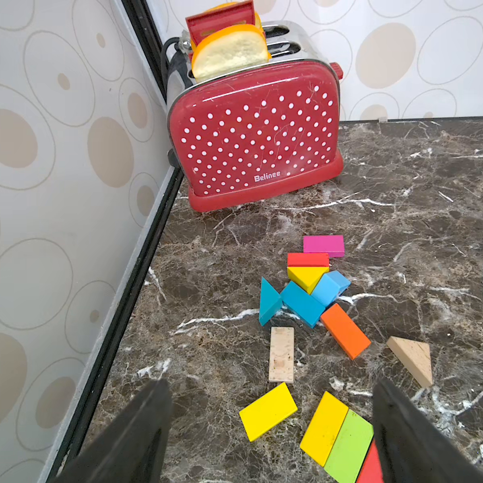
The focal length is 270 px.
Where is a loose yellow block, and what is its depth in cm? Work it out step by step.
Position in the image: (267, 412)
Opposite edges: (244, 427), (291, 395)
Size in the image = √((291 - 244)² + (427 - 395)²) = 57 px
Actual size ≈ 6.0 cm
Distance from the camera = focal length · actual size / size in the image = 270 · 6.0 / 57 = 28.4 cm
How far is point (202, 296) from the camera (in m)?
0.40
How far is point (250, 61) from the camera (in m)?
0.34
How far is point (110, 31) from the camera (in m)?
0.45
